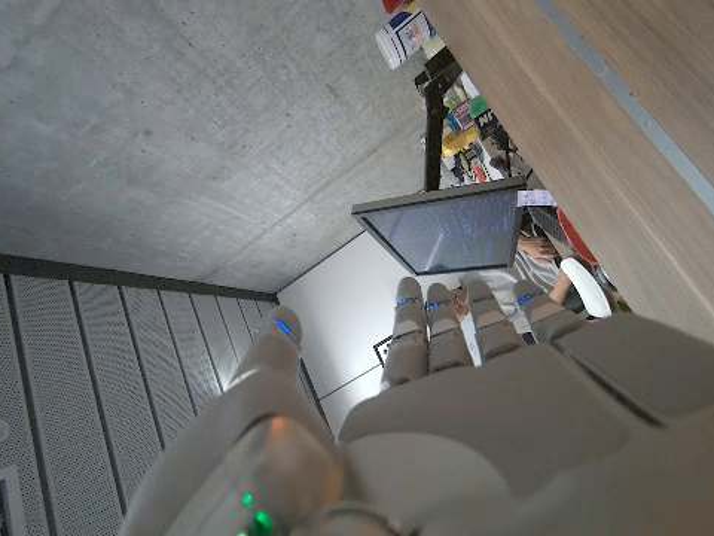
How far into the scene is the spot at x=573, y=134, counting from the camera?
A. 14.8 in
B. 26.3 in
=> A
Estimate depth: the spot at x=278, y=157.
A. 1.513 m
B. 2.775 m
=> A
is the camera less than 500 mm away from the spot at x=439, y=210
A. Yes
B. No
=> B
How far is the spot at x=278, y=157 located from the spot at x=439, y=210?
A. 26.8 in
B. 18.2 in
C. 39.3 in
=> C
